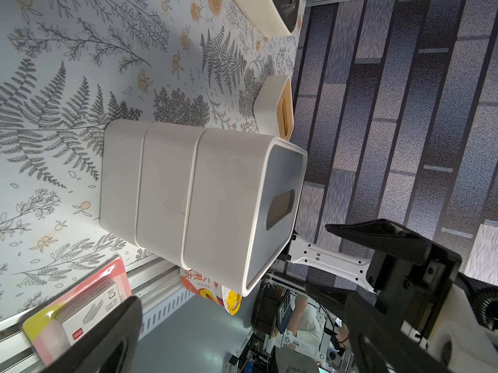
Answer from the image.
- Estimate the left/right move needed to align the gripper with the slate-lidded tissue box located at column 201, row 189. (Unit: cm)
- Best guess: 3cm to the left.
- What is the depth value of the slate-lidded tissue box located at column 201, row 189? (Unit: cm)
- Estimated at 17cm.
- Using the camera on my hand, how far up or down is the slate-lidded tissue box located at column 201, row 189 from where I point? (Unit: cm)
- Shift 1cm up to line up.
